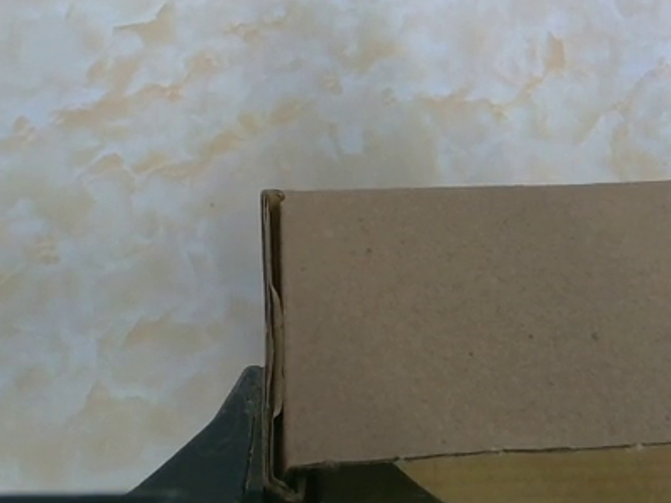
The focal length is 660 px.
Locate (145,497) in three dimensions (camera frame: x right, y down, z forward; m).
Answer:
(-0.010, 0.013, 0.033)

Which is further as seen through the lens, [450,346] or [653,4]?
[653,4]

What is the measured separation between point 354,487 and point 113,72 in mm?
235

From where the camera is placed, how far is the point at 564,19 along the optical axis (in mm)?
373

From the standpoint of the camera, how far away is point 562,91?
0.368 meters

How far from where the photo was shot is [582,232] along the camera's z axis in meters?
0.104

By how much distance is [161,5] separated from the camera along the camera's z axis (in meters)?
0.281

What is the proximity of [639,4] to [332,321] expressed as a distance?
1.258 ft

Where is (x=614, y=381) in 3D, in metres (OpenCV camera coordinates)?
(0.035, 0.017, 0.084)

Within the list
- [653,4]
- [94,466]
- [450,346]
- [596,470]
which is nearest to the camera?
[450,346]

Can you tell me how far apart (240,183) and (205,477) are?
215 mm

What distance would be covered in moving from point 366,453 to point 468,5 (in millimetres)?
314

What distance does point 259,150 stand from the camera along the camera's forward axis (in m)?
0.292

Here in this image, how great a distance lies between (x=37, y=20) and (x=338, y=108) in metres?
0.133

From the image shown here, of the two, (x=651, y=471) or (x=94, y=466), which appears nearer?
(x=651, y=471)

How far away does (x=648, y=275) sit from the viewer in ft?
0.321

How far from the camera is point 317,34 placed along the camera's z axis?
311 mm

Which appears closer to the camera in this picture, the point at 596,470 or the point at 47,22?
the point at 596,470

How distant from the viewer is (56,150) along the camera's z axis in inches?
10.09

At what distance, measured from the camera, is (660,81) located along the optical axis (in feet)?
1.308

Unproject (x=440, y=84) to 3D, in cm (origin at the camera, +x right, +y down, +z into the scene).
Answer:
(5.1, -8.2, 33.5)

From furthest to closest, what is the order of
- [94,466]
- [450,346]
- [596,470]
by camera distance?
[94,466] > [596,470] > [450,346]

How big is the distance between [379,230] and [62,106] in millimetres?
203
